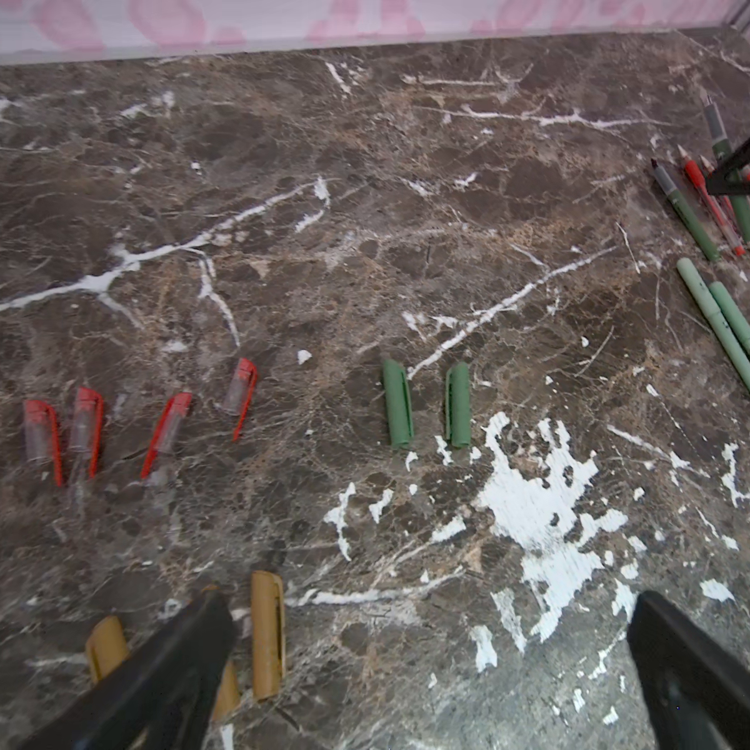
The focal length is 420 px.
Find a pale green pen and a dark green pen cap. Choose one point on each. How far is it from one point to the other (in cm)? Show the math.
Pale green pen: at (748, 339), depth ≈ 38.9 cm
Dark green pen cap: at (398, 402), depth ≈ 29.2 cm
Gap in the image plane ≈ 32.2 cm
Depth gap = 38.9 - 29.2 = 9.7 cm
Distance = √(gap in the image plane² + depth gap²) = √(32.2² + 9.7²) = 33.6 cm
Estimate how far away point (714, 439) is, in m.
0.354
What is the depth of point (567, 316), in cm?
36.4
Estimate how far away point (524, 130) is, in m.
0.435
